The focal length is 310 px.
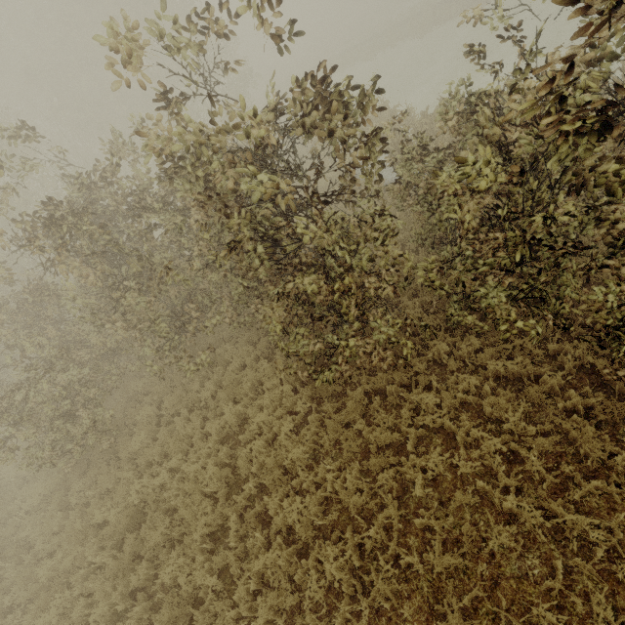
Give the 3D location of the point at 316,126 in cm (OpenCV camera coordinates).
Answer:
(5, -231, 389)

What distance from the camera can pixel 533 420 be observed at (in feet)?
18.9

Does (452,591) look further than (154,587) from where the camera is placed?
No

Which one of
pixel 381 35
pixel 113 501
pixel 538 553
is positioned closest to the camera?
pixel 538 553

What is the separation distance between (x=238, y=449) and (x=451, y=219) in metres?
7.57

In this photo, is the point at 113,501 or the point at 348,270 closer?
the point at 348,270

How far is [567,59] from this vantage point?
77.2 inches

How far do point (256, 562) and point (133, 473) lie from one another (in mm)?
5100

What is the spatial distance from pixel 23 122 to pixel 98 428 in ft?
27.2

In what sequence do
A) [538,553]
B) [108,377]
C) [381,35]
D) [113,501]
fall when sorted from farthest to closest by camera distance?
1. [381,35]
2. [108,377]
3. [113,501]
4. [538,553]

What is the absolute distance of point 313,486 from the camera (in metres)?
6.46

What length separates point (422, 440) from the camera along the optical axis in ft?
21.1

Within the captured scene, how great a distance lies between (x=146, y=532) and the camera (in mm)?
7125

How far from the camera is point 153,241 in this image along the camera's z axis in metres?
7.55

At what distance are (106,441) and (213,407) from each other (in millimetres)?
3478

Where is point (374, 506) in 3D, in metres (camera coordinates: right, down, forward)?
(1.18, 3.68, 5.93)

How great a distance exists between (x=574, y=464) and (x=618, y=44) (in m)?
5.81

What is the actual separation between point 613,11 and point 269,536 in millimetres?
8428

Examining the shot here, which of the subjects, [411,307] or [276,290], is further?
[411,307]

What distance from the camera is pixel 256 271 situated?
18.3 ft

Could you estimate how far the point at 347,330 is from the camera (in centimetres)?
622

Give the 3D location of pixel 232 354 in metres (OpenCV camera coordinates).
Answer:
(-2.76, 1.44, 10.85)
